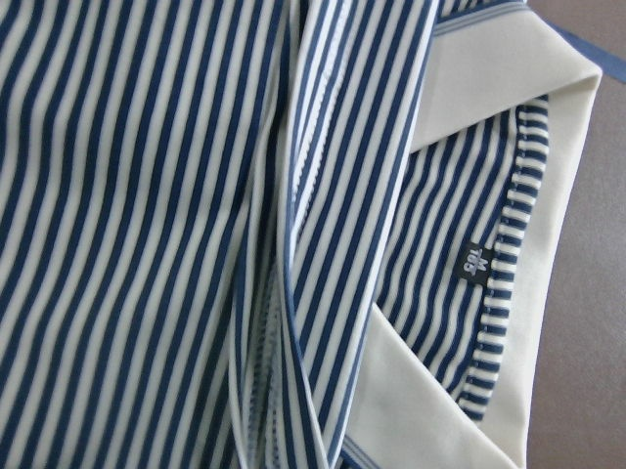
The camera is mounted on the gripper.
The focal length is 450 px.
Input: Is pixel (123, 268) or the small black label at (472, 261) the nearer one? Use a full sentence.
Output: Pixel (123, 268) and the small black label at (472, 261) differ in depth, and the closer of them is pixel (123, 268).
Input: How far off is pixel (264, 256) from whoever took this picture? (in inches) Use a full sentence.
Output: Relative to the camera, pixel (264, 256) sits at a depth of 5.6 inches.
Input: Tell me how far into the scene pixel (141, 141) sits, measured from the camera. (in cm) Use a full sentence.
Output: Pixel (141, 141) is at a depth of 13.7 centimetres.
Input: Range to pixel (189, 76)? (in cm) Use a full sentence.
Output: From the lens, pixel (189, 76) is about 14.0 centimetres away.
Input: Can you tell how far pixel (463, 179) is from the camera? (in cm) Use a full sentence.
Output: Relative to the camera, pixel (463, 179) sits at a depth of 17.0 centimetres.
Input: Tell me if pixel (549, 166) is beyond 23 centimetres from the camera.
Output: No.
